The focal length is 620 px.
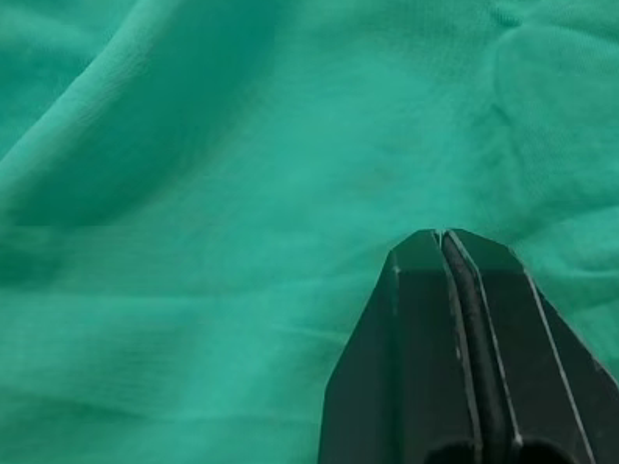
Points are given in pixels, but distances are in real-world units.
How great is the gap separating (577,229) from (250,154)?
0.05 metres

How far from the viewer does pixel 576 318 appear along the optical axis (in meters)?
0.09

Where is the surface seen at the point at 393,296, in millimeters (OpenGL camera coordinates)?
(10, -8, -73)

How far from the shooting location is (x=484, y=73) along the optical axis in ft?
0.35

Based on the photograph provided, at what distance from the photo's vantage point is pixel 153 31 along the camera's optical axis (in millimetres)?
95

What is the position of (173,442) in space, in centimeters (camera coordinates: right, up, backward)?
(-1.8, -2.8, -8.5)

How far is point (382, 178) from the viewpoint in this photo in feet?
0.32

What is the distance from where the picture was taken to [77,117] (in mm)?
90

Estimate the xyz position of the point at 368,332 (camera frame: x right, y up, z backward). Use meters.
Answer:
(0.007, -0.012, -0.072)

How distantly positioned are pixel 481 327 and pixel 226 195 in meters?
0.05

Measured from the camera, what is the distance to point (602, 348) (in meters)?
0.08

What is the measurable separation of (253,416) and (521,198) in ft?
0.17

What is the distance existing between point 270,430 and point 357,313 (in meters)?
0.02

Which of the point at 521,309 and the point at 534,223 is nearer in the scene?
the point at 521,309

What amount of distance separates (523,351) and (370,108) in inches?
2.28

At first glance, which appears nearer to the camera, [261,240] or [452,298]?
[452,298]

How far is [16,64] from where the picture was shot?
0.357ft

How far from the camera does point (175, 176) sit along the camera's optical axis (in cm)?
10.2

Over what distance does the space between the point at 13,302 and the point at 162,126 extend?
0.111 ft

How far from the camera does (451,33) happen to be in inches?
4.36
